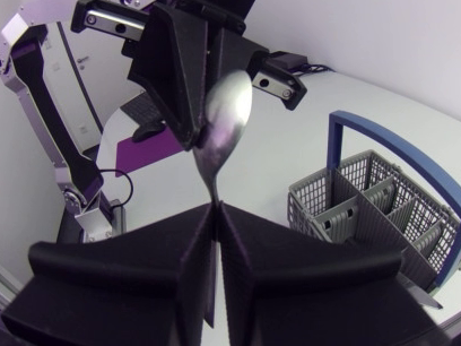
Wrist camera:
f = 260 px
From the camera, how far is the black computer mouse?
Around 0.857 meters.
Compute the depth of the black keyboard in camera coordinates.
Around 1.142 meters.
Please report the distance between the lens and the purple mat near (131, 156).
Around 0.784 meters.
